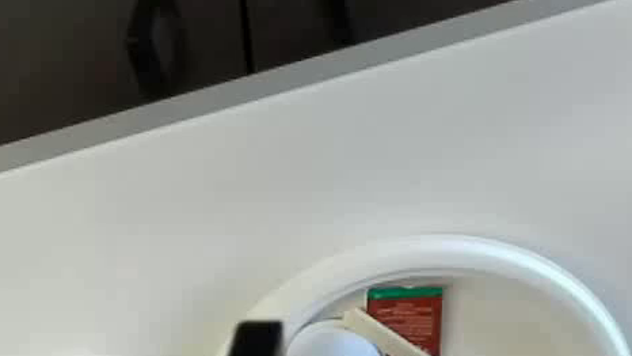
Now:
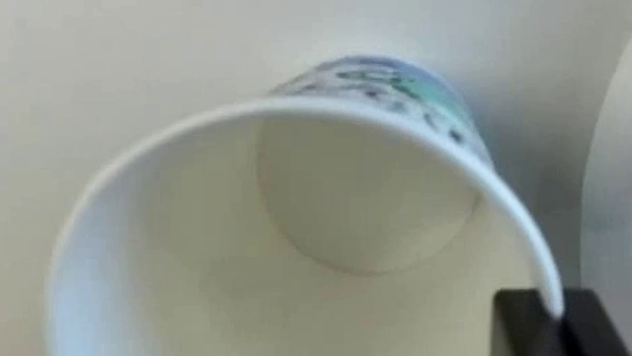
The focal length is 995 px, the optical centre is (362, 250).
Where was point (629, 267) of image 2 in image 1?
out of view
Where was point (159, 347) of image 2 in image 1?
out of view
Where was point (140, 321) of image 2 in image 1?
out of view
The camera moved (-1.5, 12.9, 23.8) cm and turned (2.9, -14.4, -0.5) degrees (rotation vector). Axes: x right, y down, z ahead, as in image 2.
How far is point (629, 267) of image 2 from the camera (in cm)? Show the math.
In image 1: out of view, so can't triangulate
Depth by eye ≈ 26.1 cm
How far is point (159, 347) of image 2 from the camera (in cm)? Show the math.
In image 1: out of view, so can't triangulate
Depth by eye ≈ 20.3 cm
